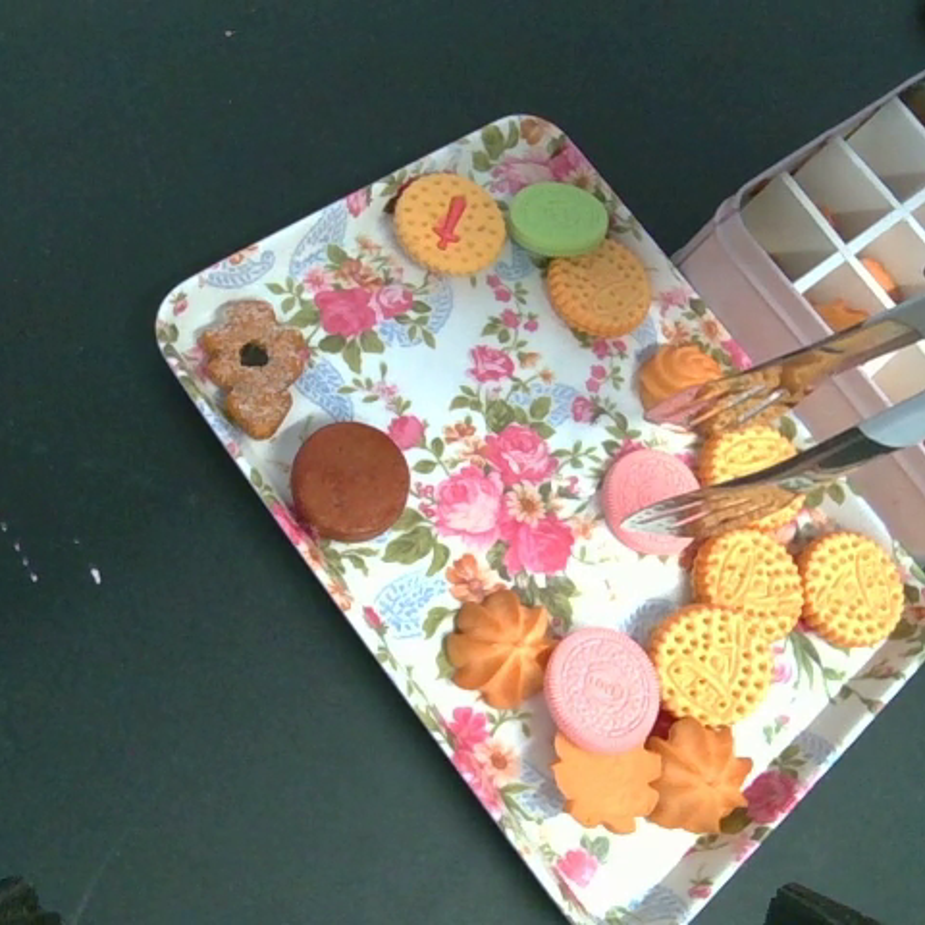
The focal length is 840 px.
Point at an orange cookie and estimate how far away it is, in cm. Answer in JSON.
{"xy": [848, 569], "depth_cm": 35.1}
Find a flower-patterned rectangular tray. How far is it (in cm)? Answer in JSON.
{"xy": [449, 361], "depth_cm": 35.0}
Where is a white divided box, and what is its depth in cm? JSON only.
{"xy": [875, 197], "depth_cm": 37.1}
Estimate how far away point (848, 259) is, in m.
0.351
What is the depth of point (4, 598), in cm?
28.7
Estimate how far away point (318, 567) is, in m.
0.298
